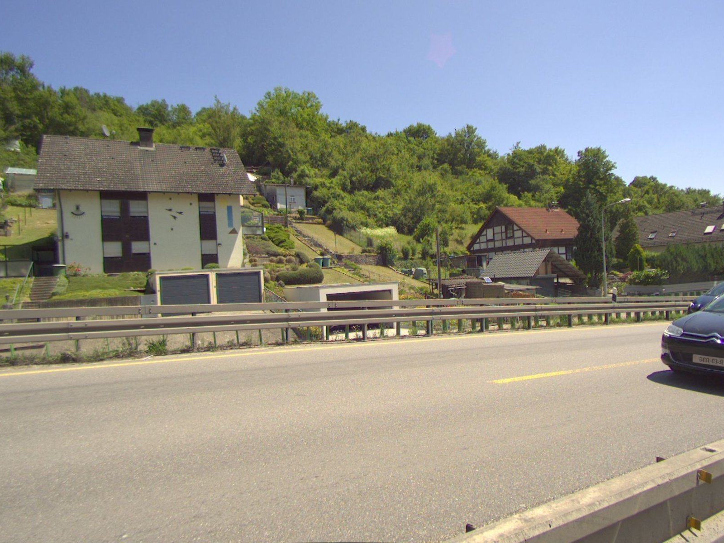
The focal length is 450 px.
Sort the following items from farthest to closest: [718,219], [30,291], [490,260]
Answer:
[718,219], [490,260], [30,291]

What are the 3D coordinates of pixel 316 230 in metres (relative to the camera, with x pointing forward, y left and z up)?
(53.14, 5.40, 4.69)

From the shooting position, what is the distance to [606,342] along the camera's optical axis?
1041cm

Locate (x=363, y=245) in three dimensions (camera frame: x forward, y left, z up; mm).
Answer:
(46633, -90, 2542)

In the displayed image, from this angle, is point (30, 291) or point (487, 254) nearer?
point (30, 291)

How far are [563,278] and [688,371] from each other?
44187 millimetres

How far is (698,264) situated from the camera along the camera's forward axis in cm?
3760

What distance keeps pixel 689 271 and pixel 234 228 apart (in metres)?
37.7

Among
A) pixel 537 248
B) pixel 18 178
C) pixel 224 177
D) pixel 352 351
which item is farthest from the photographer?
pixel 18 178

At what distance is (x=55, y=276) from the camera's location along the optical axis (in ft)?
88.4

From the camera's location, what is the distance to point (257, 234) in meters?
37.6

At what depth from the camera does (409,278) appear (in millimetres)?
39156

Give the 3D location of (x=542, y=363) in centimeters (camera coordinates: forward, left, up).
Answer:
(769, -308, -151)

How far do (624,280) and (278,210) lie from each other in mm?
36482

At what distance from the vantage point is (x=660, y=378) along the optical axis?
6779mm

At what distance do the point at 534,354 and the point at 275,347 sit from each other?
16.5 feet

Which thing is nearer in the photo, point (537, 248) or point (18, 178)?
point (537, 248)

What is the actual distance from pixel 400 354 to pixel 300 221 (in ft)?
163

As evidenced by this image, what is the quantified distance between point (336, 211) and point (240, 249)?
76.6ft

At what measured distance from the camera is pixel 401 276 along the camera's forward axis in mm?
36015

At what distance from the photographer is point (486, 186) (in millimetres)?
78189

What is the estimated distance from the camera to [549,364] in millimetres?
7636
